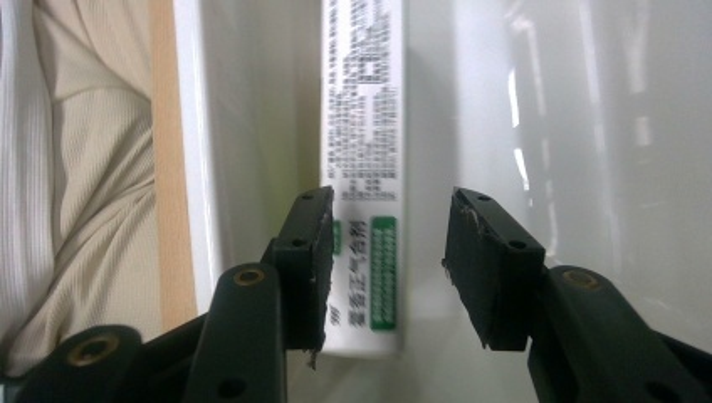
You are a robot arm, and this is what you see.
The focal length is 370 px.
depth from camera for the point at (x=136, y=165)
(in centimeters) 28.3 cm or so.
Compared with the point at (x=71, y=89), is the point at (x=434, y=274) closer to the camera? Yes
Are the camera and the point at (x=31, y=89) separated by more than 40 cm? No
